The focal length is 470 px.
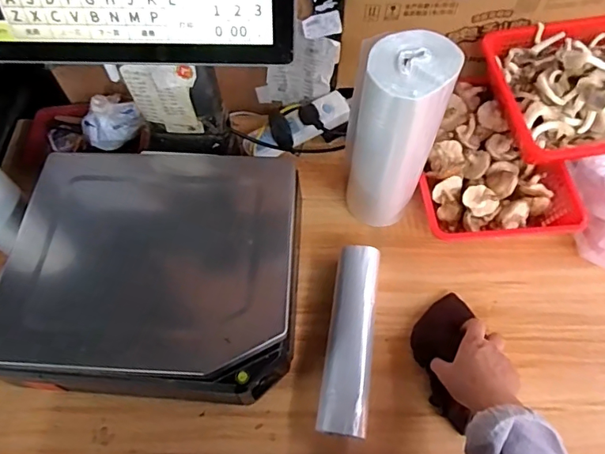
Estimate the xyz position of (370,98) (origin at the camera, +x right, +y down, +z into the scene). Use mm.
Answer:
(80, -154, 558)

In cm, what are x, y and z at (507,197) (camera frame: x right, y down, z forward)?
(30.9, -4.6, 73.0)

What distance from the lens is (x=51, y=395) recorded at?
2.182 ft

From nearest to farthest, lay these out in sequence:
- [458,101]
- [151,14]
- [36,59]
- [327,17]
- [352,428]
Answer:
[151,14] < [36,59] < [352,428] < [327,17] < [458,101]

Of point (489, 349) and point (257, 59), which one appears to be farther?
point (489, 349)

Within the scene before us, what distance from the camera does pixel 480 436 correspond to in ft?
1.609

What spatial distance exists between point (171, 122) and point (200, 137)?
52 millimetres

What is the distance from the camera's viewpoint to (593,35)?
28.94 inches

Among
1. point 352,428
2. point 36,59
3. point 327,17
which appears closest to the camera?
point 36,59

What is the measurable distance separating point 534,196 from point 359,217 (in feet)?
0.853

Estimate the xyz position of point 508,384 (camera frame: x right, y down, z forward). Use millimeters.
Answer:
(238, 182, 569)

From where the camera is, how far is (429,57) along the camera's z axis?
520mm

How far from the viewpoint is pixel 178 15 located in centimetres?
44.9

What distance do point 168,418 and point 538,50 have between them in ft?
2.476

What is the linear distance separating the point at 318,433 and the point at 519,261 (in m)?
0.387

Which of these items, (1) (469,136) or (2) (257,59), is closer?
(2) (257,59)

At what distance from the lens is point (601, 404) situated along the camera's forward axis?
0.644 metres

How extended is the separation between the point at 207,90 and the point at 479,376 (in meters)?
0.486

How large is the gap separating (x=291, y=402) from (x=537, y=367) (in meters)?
0.336

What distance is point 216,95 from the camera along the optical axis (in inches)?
25.91

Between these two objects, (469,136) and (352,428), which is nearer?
(352,428)

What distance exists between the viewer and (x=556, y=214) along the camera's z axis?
740 mm

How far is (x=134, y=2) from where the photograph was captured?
0.438 metres
